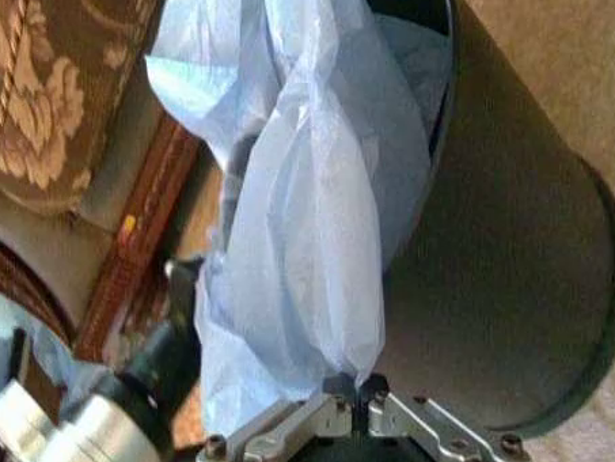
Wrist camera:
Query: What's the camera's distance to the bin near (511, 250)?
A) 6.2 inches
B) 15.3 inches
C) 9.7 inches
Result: C
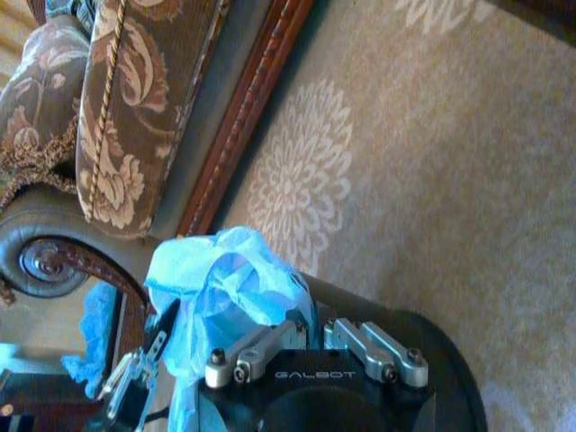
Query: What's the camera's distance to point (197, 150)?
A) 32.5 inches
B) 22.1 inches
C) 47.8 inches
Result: A
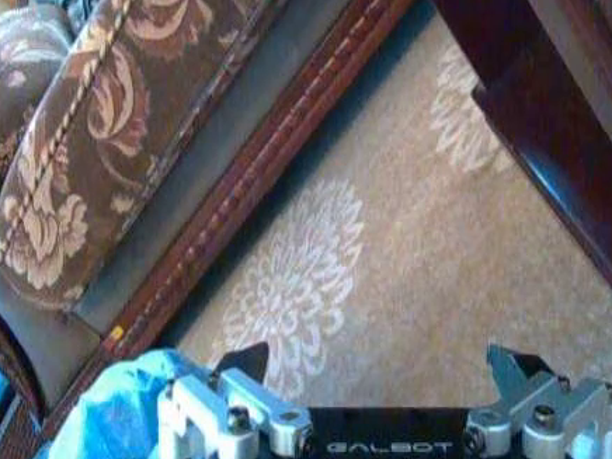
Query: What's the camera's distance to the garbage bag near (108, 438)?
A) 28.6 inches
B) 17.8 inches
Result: B
